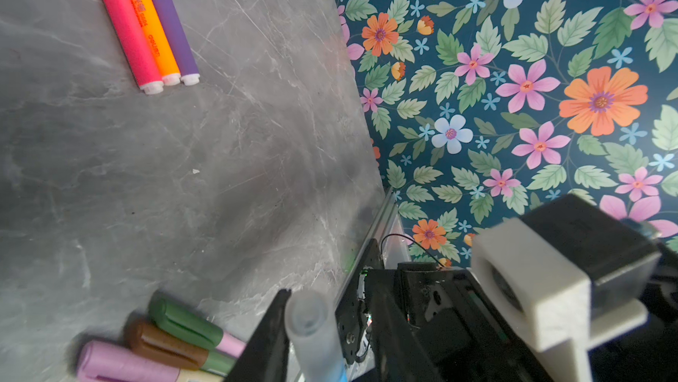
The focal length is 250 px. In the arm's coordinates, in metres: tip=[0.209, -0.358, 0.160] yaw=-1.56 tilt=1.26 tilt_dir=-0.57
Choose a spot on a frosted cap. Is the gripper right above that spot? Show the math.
Frosted cap: at (307, 321)
Spot straight below the gripper: (332, 304)
Offset right in the image ≈ -0.018 m
Offset up in the image ≈ -0.004 m
Image right, in the arm's axes = (cos(yaw), sin(yaw)) = (cos(-1.56), sin(-1.56)) = (0.011, -1.000)
Image up, in the arm's axes = (-sin(yaw), cos(yaw)) = (1.000, 0.011)
Move = offset right × image right + offset up × image up = -0.018 × (0.011, -1.000) + (-0.004) × (1.000, 0.011) = (-0.004, 0.018) m
Target = tip + move = (0.209, -0.358) + (-0.004, 0.018) = (0.205, -0.340) m
Distance to move = √((-0.004)² + 0.018²) = 0.018 m
Lined up (within 0.02 m)? 0.018 < 0.02, so yes
